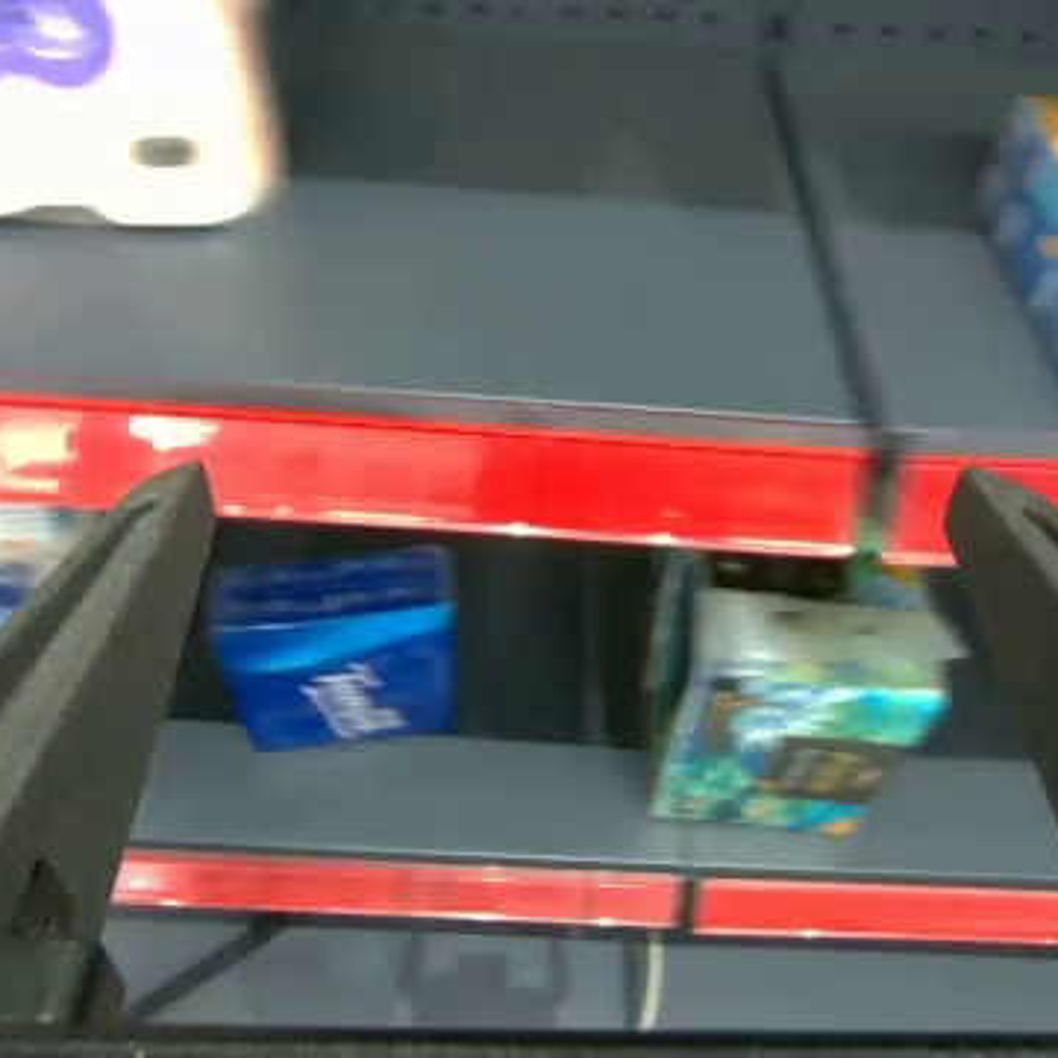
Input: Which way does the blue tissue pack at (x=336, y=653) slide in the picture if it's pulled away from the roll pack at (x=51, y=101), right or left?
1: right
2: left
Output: 1
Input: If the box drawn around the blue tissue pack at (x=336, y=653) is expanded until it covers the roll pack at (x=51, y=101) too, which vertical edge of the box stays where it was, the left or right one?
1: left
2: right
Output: 2
